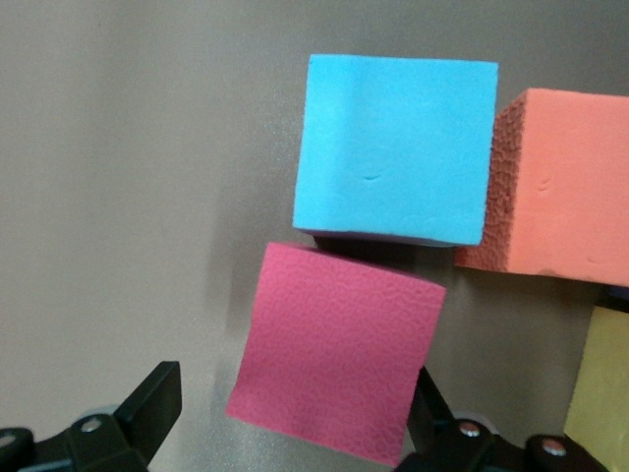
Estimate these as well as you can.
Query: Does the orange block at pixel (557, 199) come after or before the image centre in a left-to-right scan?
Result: After.
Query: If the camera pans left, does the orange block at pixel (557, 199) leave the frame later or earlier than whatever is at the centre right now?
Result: Earlier.
